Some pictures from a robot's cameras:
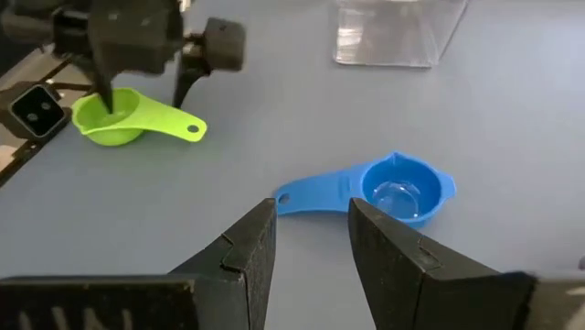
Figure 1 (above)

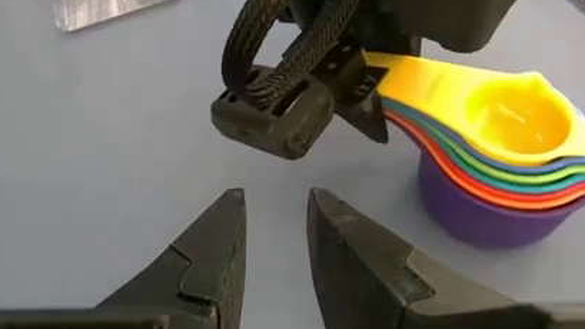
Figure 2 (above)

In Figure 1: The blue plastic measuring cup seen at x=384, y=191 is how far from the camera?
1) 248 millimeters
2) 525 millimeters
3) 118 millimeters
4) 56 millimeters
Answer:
1
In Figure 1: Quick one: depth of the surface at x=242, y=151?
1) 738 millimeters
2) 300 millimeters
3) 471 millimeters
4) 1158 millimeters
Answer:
2
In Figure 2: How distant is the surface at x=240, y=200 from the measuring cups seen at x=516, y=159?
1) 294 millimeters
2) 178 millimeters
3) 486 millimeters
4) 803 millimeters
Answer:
2
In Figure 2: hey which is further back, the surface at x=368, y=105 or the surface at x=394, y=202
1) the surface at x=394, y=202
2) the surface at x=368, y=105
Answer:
1
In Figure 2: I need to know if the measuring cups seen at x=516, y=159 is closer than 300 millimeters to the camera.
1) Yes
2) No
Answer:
1
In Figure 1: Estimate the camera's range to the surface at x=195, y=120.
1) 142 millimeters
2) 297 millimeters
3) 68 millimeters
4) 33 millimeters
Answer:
2
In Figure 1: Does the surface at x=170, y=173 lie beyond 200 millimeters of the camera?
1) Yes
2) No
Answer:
1
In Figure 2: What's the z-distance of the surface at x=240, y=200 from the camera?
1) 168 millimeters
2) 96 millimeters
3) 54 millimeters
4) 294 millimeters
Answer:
2
